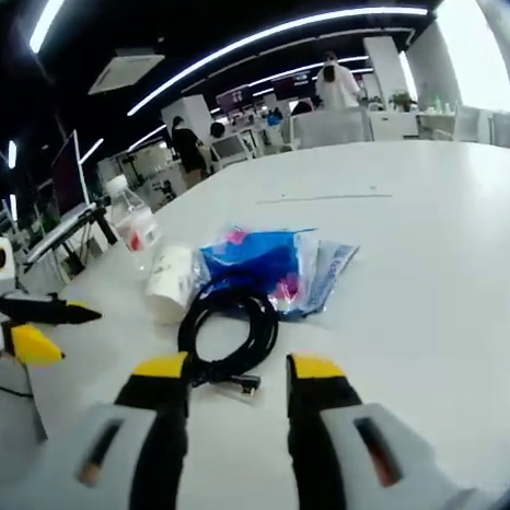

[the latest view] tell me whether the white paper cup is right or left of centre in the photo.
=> left
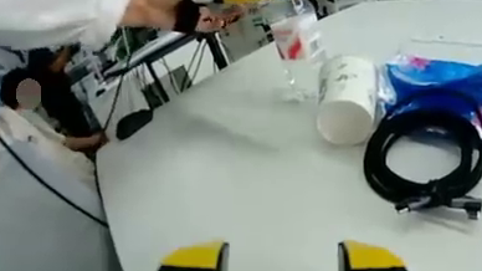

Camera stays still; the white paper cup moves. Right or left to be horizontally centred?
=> left
